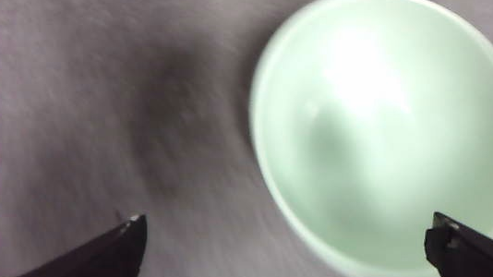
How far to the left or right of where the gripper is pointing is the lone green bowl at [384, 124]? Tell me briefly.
For the lone green bowl: 2 in right.
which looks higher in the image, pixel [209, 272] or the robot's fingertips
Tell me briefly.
The robot's fingertips are higher in the image.
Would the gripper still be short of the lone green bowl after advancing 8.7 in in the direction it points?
no
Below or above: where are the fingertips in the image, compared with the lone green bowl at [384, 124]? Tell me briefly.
The fingertips appear below the lone green bowl at [384, 124] in the image.
